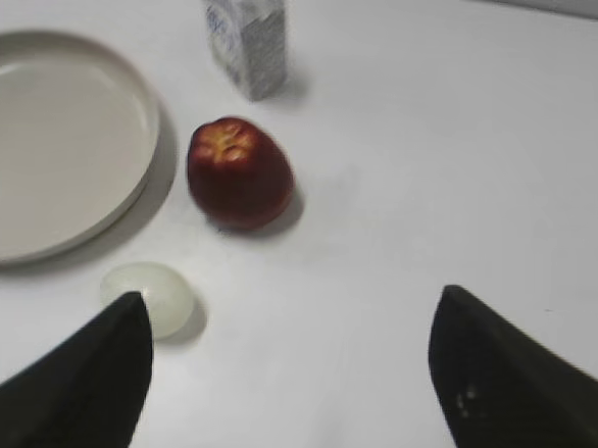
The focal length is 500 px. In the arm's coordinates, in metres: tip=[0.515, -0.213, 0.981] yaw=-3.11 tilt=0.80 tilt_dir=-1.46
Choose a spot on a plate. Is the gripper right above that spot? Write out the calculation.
Plate: at (65, 116)
Where the gripper would land: (312, 381)
Error right in the image ≈ -0.163 m
Error up in the image ≈ 0.175 m
Image right, in the arm's axes = (cos(yaw), sin(yaw)) = (cos(-3.11), sin(-3.11)) = (-1.000, -0.032)
Image up, in the arm's axes = (-sin(yaw), cos(yaw)) = (0.032, -1.000)
Move = error right * image right + error up * image up = -0.163 * (-1.000, -0.032) + 0.175 * (0.032, -1.000) = (0.169, -0.170) m
Target = tip + move = (0.515, -0.213) + (0.169, -0.170) = (0.684, -0.383) m
Length of the move = sqrt(0.169^2 + (-0.170)^2) = 0.240 m
Lined up (within 0.02 m)? 0.240 >= 0.02, so no
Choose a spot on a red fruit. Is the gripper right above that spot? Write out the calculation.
Red fruit: at (240, 178)
Where the gripper would land: (312, 381)
Error right in the image ≈ -0.036 m
Error up in the image ≈ 0.104 m
Image right, in the arm's axes = (cos(yaw), sin(yaw)) = (cos(-3.11), sin(-3.11)) = (-1.000, -0.032)
Image up, in the arm's axes = (-sin(yaw), cos(yaw)) = (0.032, -1.000)
Move = error right * image right + error up * image up = -0.036 * (-1.000, -0.032) + 0.104 * (0.032, -1.000) = (0.039, -0.103) m
Target = tip + move = (0.515, -0.213) + (0.039, -0.103) = (0.554, -0.316) m
Length of the move = sqrt(0.039^2 + (-0.103)^2) = 0.110 m
Lined up (within 0.02 m)? 0.110 >= 0.02, so no
